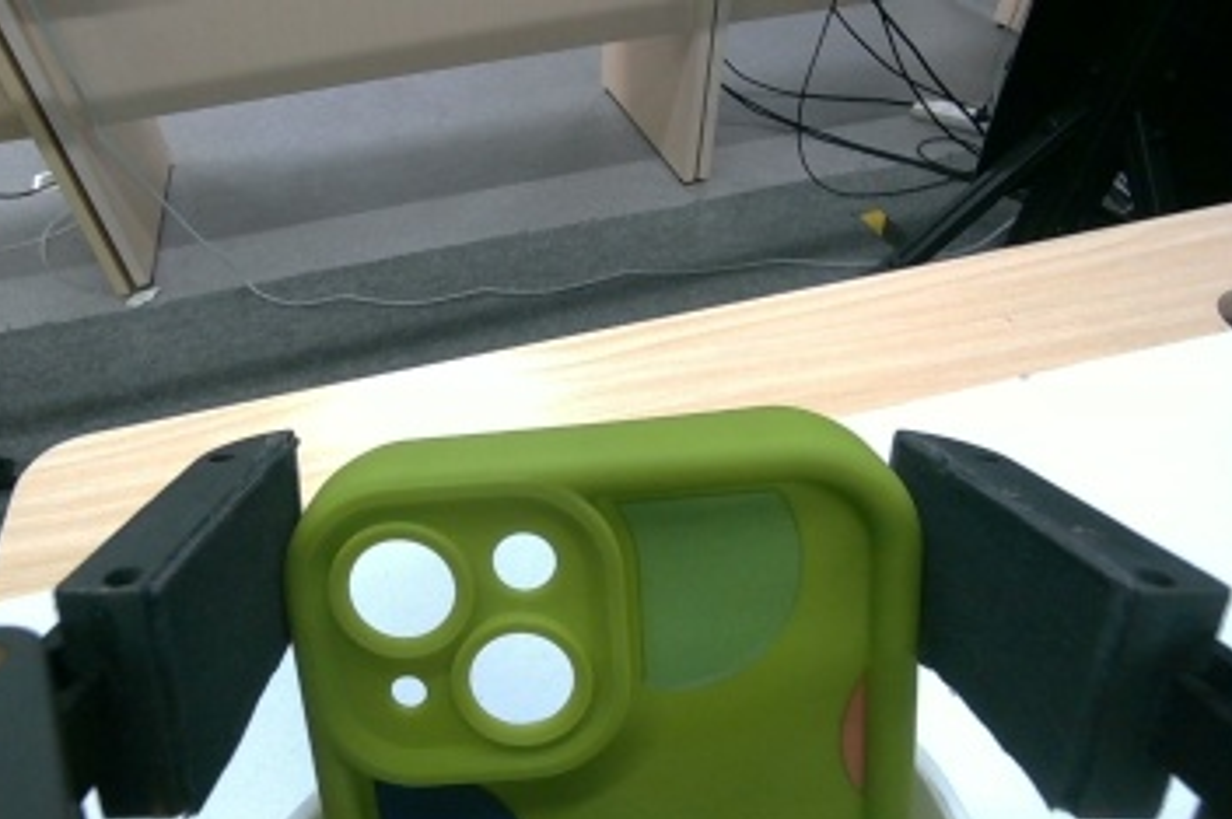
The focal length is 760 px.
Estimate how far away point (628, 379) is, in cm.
33.9
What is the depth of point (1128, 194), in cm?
120.4
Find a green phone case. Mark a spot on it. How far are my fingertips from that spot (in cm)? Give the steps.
Where the fingertips would meet: pixel (592, 471), depth ≈ 11.4 cm
Green phone case: pixel (603, 603), depth ≈ 7.8 cm
Forward = object depth − fingertip depth = 7.8 − 11.4 = -3.6 cm
Right of the fingertips ≈ -0.2 cm
Down from the fingertips ≈ 1.1 cm
Straight-line distance = √(forward² + right² + down²) = √((-3.6)² + (-0.2)² + 1.1²) = 3.8 cm
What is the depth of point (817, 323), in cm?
35.6
